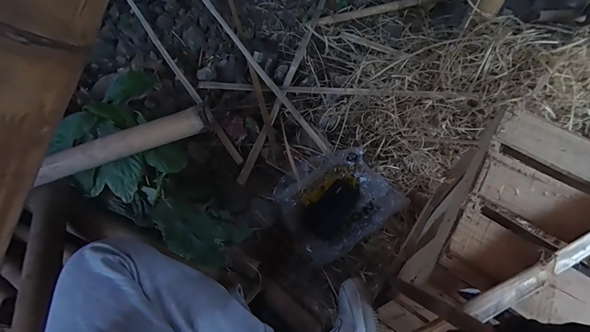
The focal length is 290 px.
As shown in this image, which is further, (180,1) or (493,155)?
(180,1)

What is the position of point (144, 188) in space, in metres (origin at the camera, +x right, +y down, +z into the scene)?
(-0.334, 0.051, 0.653)

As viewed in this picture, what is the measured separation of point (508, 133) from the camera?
44.9cm

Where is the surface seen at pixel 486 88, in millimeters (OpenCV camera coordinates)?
(557, -225, 855)

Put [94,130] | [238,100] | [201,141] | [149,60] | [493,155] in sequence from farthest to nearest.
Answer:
[149,60]
[238,100]
[201,141]
[94,130]
[493,155]

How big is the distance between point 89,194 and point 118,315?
373mm

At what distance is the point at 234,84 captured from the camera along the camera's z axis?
1.000m

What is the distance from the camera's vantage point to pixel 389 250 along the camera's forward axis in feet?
2.222

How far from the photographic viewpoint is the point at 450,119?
0.854 metres

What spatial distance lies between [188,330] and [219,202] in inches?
13.93

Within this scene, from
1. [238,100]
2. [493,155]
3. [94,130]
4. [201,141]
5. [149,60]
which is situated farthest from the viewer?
[149,60]

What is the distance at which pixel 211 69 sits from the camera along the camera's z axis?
100.0 centimetres

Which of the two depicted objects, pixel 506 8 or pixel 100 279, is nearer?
pixel 100 279

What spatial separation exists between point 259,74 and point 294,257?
602mm

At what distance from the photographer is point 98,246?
47.9 cm

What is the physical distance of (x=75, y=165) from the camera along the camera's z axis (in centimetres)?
60.6

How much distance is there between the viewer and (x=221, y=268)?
0.604m

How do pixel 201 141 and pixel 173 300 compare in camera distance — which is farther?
pixel 201 141

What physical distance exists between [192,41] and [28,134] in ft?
3.521

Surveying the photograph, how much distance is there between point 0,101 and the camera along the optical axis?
0.114 m

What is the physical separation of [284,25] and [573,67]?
92.0 centimetres

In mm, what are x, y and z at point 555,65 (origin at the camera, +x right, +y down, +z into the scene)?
(705, -272, 796)

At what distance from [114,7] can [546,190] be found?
1303 millimetres
